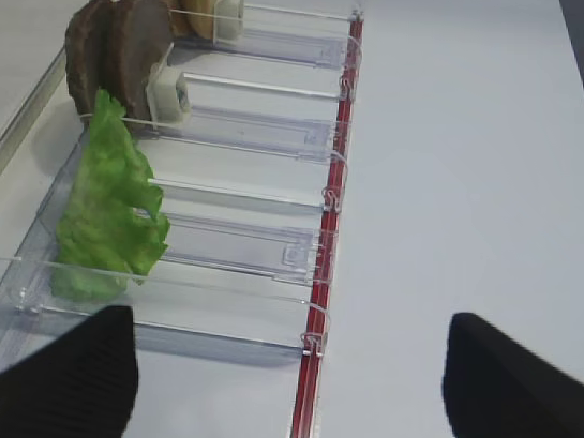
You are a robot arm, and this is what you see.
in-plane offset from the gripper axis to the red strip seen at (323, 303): right: 1.6 cm, then down: 9.1 cm
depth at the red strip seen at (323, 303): 31.6 cm
